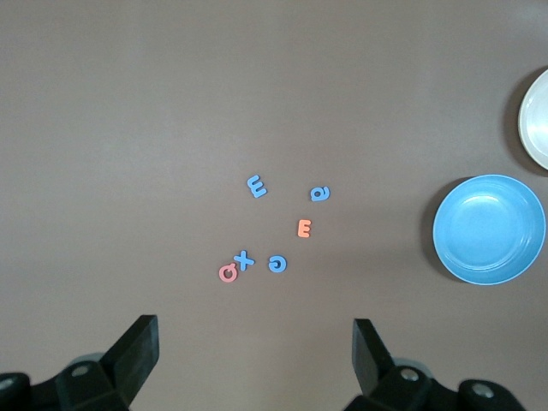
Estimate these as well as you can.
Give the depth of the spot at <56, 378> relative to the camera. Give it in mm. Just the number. 105
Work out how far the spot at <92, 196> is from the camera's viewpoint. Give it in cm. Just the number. 61.2
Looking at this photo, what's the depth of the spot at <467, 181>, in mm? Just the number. 571
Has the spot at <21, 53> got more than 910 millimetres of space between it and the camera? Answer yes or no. No
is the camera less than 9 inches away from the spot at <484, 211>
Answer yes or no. No
